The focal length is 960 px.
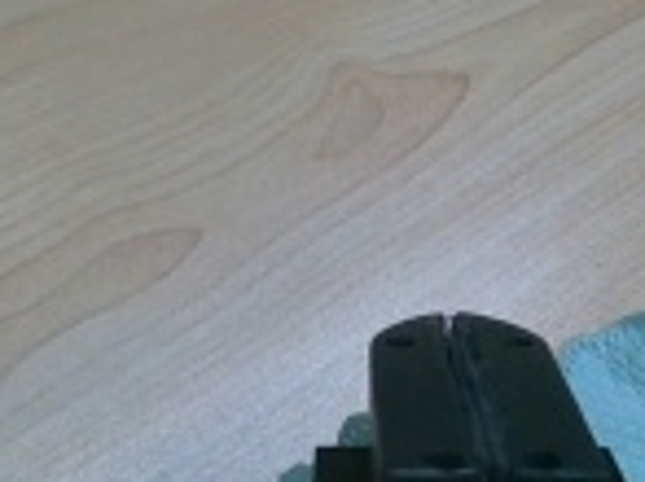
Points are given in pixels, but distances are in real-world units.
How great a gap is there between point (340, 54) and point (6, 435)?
102 mm

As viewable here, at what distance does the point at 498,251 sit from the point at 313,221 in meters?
0.04

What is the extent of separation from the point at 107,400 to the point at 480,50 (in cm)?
10.9

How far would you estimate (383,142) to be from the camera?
0.19 metres

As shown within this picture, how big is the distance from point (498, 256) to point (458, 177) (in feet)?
0.06

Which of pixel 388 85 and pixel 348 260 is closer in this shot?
pixel 348 260

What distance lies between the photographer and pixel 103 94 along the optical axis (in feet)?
0.63

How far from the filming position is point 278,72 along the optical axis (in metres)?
0.20

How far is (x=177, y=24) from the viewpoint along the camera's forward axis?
204mm

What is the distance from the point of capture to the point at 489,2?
0.22 meters

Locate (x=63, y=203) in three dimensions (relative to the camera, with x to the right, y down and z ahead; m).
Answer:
(-0.047, -0.006, 0.177)

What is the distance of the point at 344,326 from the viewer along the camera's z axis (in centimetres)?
16.7

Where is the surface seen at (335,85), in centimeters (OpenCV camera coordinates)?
(0.3, -3.1, 19.9)

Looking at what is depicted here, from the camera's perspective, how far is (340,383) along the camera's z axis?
0.527ft

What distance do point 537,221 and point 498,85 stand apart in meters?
0.04

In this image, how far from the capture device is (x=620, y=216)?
0.18 metres

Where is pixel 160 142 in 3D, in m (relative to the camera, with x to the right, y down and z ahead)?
(-0.031, -0.018, 0.187)

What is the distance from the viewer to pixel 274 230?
17.7 centimetres
